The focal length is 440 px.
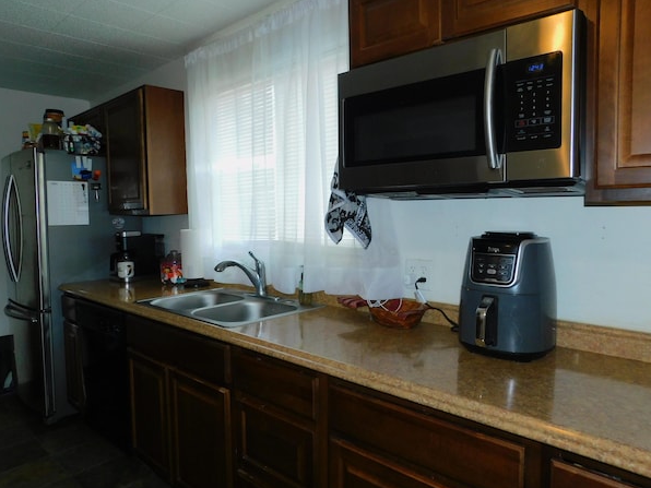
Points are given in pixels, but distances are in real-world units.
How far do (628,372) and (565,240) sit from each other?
420 millimetres

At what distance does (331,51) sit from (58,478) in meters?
2.47

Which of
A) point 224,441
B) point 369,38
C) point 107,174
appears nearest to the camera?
point 369,38

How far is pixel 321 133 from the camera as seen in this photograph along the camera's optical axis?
1.88 metres

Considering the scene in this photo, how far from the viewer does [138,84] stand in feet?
11.2

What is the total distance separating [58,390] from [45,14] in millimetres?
2208

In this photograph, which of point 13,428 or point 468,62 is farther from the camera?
point 13,428

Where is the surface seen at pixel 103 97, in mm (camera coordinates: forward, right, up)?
(3815, -1932, 1273)

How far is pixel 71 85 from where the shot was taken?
3508 millimetres

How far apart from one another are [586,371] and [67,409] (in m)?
3.02

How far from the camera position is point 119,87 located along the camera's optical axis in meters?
3.59

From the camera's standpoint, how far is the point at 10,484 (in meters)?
2.21

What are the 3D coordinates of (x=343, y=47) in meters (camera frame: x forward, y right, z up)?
(1.82, 0.07, 0.82)

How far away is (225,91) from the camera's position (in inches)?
95.6

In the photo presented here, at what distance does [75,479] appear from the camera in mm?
2236

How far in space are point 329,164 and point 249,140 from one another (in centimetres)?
63

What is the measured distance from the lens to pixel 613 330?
4.22 feet

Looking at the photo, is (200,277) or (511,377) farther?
(200,277)

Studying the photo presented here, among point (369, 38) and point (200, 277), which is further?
point (200, 277)

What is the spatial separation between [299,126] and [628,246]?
1.36 meters

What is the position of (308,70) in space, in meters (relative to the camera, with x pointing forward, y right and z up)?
(1.92, -0.07, 0.76)

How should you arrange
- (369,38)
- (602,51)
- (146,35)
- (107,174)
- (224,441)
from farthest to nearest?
(107,174) → (146,35) → (224,441) → (369,38) → (602,51)

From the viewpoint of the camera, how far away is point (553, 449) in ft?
2.91
